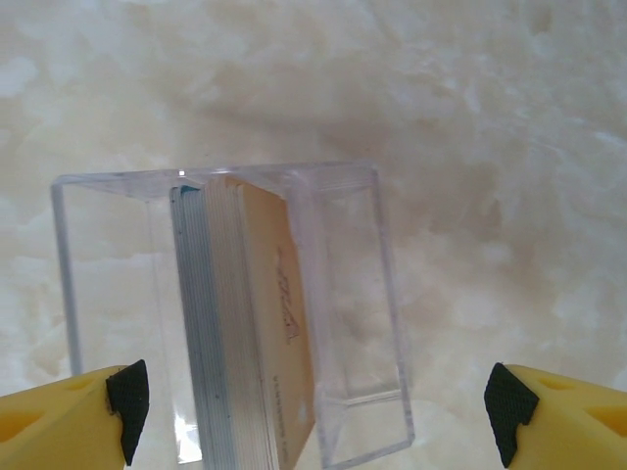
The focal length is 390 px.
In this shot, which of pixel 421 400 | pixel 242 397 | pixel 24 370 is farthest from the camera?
pixel 421 400

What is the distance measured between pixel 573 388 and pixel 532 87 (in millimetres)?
182

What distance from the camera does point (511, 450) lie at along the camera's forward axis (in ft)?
0.275

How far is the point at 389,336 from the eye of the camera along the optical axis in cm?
18.3

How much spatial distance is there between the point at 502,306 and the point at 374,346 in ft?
0.227

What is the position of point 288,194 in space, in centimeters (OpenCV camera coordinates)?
(-1.2, -2.1, 18.0)

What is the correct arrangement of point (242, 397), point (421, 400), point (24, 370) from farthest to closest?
point (421, 400), point (24, 370), point (242, 397)

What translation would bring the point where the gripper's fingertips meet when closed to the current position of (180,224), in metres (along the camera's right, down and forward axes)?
(-0.037, -0.039, 0.012)

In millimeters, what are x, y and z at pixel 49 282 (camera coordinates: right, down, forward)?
(-112, 18, 161)

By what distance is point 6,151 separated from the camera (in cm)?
16.2

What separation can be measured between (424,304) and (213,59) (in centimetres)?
15.3

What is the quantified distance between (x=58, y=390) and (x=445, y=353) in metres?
0.162

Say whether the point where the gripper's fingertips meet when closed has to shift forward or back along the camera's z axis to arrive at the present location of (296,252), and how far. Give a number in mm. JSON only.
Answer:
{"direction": "forward", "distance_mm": 76}

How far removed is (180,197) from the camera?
106mm

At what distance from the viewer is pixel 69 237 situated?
163mm

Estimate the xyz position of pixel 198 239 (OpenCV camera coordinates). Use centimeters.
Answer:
(-3.1, 0.0, 10.5)

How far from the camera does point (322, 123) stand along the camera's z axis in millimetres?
184

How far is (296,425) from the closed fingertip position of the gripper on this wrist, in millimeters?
41

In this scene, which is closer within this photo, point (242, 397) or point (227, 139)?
point (242, 397)

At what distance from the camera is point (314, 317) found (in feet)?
0.584

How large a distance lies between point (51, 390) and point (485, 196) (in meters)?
0.191

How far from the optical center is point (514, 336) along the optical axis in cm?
19.4

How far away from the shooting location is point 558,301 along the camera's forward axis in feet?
0.652

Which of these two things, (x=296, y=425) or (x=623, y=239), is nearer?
(x=296, y=425)

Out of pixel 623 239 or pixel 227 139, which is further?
pixel 623 239

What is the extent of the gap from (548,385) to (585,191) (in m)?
0.171

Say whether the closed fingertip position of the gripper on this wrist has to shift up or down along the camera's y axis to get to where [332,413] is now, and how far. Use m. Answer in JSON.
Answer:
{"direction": "down", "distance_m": 0.045}
